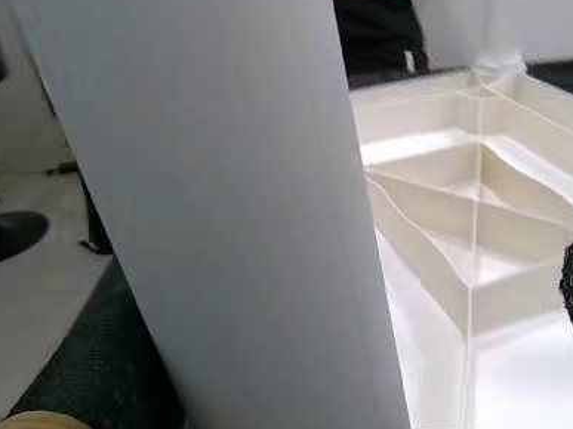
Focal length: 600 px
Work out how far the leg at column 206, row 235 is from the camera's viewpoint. about 6.4 centimeters
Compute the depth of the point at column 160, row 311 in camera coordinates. about 7.0 centimeters
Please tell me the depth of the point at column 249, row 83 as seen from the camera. about 6.1 centimeters
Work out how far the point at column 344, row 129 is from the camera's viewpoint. about 6.9 centimeters
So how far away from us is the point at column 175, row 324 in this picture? about 7.0 centimeters
